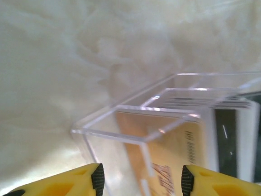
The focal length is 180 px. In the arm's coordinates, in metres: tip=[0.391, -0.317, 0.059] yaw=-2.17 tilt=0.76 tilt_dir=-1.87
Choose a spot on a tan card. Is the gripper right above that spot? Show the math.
Tan card: pixel (176, 156)
Where the gripper would land: (104, 147)
Error right in the image ≈ 0.022 m
Error up in the image ≈ 0.004 m
Image right, in the arm's axes = (cos(yaw), sin(yaw)) = (cos(-2.17), sin(-2.17)) = (-0.564, -0.826)
Image up, in the arm's axes = (-sin(yaw), cos(yaw)) = (0.826, -0.564)
Move = error right × image right + error up × image up = 0.022 × (-0.564, -0.826) + 0.004 × (0.826, -0.564) = (-0.009, -0.020) m
Goal = tip + move = (0.391, -0.317) + (-0.009, -0.020) = (0.382, -0.337) m
Length of the move = √((-0.009)² + (-0.020)²) = 0.022 m
Lined up (within 0.02 m)? 0.022 ≥ 0.02, so no
